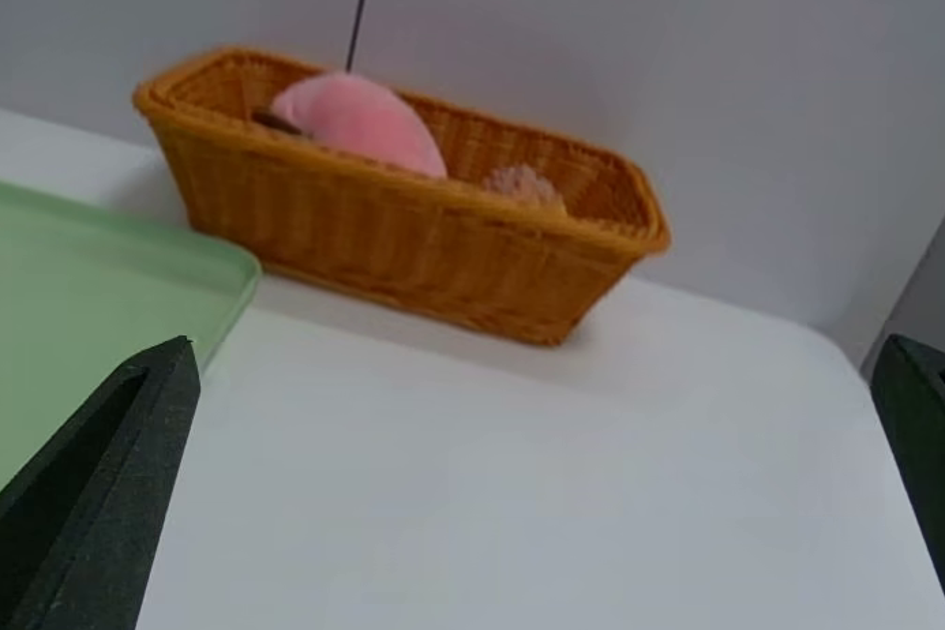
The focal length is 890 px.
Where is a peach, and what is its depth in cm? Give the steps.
Position in the image: (368, 120)
Endpoints: (288, 87), (441, 155)
Apparent span = √((441 − 288)² + (155 − 87)²) = 167 px
Physical span ≈ 10.0 cm
Depth = focal length × physical span ÷ apparent span = 890 × 10.0 ÷ 167 = 53.3 cm
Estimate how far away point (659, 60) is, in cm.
59.5
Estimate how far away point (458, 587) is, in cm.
32.3
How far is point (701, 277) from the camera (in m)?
0.67
